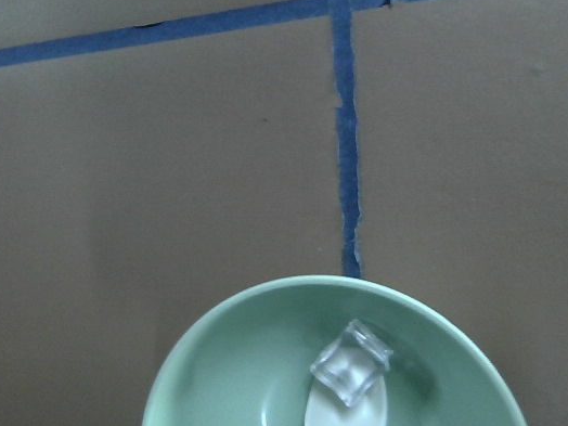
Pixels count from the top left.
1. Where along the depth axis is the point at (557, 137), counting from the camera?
Its depth is about 20.1 cm.
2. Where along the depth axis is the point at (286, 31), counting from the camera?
Its depth is about 23.3 cm.
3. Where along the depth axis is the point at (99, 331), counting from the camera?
Its depth is about 25.6 cm.
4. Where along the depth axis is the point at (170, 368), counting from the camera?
Its depth is about 18.2 cm.
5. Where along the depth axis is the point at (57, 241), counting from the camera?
Its depth is about 26.4 cm.
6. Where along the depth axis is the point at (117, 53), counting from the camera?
Its depth is about 25.7 cm.
